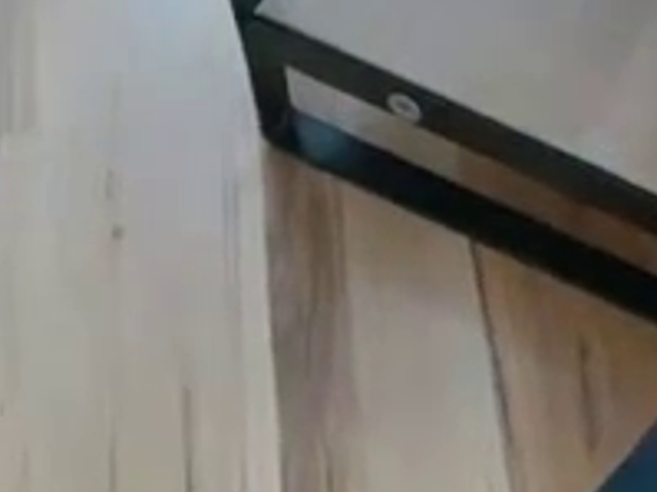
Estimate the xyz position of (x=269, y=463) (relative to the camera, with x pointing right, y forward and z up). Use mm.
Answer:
(-11, 224, -43)

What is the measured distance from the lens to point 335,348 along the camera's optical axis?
0.768 ft

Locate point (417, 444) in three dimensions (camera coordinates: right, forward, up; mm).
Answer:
(19, 223, -40)

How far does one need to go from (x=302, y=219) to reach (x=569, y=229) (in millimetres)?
60

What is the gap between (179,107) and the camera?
10.47 inches

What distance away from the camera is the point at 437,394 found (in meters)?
0.227

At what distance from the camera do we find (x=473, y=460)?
0.721 feet

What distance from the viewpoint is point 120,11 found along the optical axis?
280 millimetres

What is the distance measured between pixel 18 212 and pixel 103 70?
4.0cm

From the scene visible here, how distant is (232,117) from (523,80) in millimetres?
81

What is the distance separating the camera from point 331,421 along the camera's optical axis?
0.227 metres

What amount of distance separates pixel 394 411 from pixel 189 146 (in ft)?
0.260

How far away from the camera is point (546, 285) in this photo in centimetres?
23.7

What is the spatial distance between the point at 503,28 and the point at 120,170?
0.094m

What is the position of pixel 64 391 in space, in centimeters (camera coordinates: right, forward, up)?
(-5.0, 23.5, -2.9)

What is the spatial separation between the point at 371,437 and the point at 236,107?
0.286 ft

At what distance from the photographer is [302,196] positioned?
25.2 centimetres

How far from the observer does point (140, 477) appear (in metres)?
0.225
